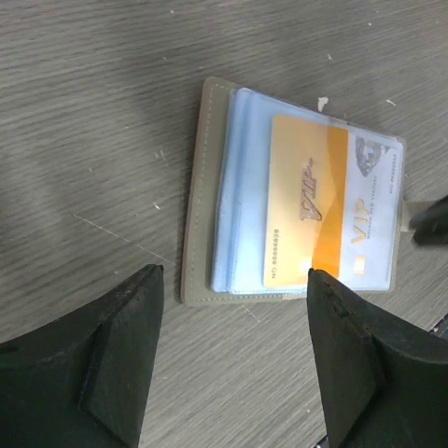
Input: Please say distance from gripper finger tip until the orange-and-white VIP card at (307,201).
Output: about 80 millimetres
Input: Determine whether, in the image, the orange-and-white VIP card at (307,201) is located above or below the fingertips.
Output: above
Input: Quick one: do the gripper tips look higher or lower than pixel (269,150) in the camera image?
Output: lower
